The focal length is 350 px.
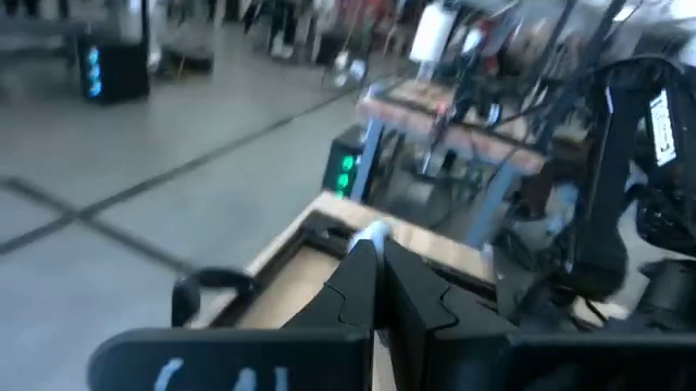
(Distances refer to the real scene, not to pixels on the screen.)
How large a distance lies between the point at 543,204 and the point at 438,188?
66.5 centimetres

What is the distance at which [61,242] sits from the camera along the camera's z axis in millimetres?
1436

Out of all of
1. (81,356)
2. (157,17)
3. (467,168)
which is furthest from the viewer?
(157,17)

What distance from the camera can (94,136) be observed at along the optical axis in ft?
7.245

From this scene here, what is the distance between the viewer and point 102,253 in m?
1.436

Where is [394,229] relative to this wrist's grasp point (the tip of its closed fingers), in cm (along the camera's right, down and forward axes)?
(6.6, 3.4, 50.7)

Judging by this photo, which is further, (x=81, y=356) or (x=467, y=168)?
(x=467, y=168)

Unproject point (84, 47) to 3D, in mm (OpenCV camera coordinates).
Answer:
(-1844, -1055, 2414)

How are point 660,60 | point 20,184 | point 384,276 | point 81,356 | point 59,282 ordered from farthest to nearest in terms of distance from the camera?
point 20,184
point 59,282
point 81,356
point 660,60
point 384,276

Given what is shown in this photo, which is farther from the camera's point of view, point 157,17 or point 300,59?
point 300,59

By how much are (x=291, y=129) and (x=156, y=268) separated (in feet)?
6.159

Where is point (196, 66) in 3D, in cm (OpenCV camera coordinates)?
(-160.1, -137.9, 363.6)

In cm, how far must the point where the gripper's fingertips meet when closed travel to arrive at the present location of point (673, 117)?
40.9

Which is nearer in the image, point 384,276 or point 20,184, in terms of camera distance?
point 384,276

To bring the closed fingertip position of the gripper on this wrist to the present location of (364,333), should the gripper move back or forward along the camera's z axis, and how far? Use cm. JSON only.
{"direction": "back", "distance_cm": 7.3}

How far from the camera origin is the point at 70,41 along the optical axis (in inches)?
102.43

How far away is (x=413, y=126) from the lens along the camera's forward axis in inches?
55.60

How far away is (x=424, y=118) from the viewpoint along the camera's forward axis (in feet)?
4.570

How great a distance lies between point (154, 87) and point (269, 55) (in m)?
2.105

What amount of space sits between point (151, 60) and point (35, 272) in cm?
263.2

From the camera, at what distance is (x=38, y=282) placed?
125.9cm

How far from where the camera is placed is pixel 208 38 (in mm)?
4465

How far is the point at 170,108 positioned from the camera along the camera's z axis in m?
2.847

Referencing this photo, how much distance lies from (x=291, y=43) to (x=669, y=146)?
4960 millimetres

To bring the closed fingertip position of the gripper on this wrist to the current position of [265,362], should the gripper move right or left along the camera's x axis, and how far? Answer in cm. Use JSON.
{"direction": "left", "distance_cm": 1.8}

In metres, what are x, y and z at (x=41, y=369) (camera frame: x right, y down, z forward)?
(-0.902, 0.499, 1.021)

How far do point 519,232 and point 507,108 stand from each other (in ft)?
3.081
